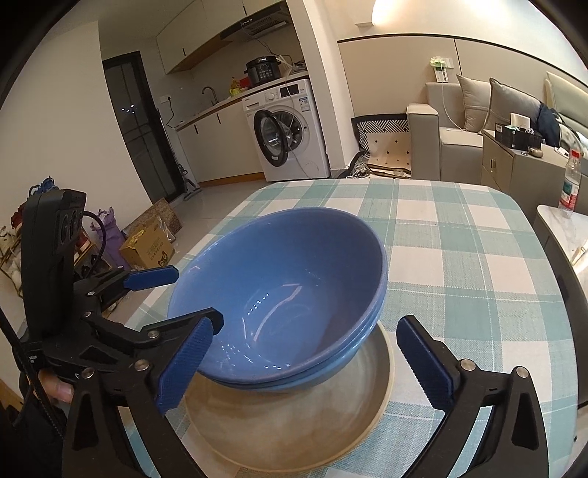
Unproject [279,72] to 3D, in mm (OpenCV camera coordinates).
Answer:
(-213, -1501, 1408)

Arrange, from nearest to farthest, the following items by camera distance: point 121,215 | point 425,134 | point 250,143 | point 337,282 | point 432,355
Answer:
point 432,355 → point 337,282 → point 425,134 → point 121,215 → point 250,143

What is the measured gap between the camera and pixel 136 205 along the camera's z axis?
1.40m

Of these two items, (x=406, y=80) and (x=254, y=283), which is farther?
(x=406, y=80)

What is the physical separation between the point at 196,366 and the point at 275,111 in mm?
1790

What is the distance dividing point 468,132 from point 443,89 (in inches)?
16.51

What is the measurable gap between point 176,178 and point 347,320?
2.79m

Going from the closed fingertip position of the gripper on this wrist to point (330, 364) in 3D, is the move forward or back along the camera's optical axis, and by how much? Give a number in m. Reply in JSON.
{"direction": "back", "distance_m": 0.031}

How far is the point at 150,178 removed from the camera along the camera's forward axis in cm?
197.8

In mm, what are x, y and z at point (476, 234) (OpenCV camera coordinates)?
(277, -31, 285)

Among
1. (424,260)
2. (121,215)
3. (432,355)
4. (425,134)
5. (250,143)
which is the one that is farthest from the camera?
(250,143)

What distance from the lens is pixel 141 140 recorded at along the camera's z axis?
68.87 inches

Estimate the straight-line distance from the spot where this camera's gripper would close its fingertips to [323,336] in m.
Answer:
0.06

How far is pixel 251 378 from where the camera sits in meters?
0.09

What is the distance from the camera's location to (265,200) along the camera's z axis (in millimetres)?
558

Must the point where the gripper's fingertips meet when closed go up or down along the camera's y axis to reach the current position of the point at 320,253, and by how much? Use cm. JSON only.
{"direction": "up", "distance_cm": 3.6}

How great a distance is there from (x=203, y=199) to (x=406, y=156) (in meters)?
2.10

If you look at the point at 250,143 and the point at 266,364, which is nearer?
the point at 266,364

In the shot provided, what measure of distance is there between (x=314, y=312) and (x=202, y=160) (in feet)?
8.62

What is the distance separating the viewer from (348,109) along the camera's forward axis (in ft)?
5.28

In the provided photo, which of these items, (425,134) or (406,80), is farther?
(406,80)

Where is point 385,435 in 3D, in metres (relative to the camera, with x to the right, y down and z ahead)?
(0.068, 0.153, 0.134)

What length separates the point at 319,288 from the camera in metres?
0.21

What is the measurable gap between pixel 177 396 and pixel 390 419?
172 millimetres

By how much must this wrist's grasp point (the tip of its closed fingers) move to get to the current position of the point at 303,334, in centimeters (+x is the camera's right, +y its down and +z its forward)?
(-0.3, 3.3, 5.6)

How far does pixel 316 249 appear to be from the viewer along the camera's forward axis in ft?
0.69

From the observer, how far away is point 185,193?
2.41 metres
